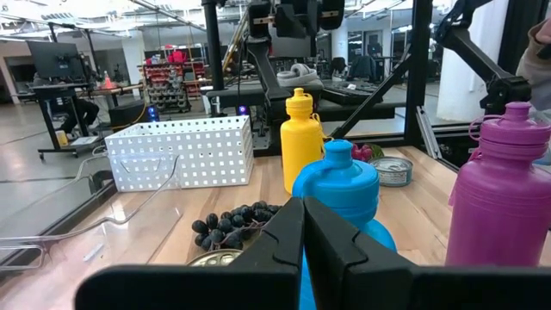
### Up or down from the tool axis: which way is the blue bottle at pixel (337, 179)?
The gripper should go down.

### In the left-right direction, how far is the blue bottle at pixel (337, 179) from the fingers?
That's 3.1 cm to the right.

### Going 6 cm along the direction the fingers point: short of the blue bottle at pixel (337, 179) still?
yep

